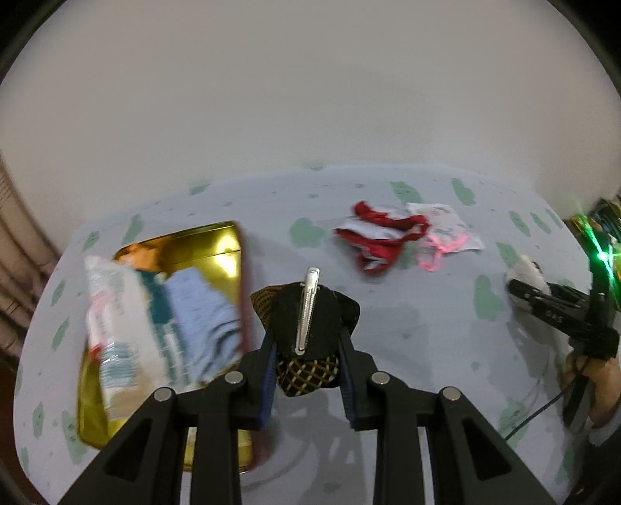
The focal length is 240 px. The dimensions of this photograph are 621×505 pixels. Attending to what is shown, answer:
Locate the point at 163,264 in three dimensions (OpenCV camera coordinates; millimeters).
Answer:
(-181, -3, 265)

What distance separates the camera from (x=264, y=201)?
1.114ft

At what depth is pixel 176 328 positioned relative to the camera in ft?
0.588

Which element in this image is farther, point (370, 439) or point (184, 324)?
point (184, 324)

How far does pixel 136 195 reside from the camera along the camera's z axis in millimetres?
376

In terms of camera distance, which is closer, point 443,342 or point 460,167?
point 443,342

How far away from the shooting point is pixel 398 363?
18.6 centimetres

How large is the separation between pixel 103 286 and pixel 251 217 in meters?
0.214

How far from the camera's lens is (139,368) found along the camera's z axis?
0.131 m

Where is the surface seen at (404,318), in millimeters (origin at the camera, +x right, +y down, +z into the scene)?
(95, 50, 214)

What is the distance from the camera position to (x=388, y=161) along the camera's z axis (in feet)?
1.249

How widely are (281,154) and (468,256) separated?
323 millimetres

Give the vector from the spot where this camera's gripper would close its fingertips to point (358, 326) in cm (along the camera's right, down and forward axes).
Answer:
(4.9, 2.0, 8.2)

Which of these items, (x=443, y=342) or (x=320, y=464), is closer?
(x=320, y=464)

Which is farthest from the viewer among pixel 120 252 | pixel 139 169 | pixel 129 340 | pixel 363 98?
pixel 139 169

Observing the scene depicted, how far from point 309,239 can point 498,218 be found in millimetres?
333

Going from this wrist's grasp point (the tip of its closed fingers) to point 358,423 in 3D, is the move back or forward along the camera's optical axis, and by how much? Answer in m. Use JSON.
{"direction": "back", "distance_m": 0.068}

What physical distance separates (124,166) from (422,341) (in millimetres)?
534

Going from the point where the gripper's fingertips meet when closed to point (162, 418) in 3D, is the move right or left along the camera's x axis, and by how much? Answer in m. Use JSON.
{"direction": "left", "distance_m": 0.043}

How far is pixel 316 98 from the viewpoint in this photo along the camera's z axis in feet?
0.959

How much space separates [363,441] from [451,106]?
485 millimetres

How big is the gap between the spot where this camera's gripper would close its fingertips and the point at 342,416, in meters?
0.094

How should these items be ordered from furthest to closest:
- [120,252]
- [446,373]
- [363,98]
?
1. [363,98]
2. [120,252]
3. [446,373]

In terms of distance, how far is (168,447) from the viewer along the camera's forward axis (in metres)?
0.045

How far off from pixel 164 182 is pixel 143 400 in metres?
0.383

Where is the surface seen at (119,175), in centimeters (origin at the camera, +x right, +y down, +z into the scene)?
(-36.4, -17.7, 33.3)

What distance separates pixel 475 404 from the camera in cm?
14.8
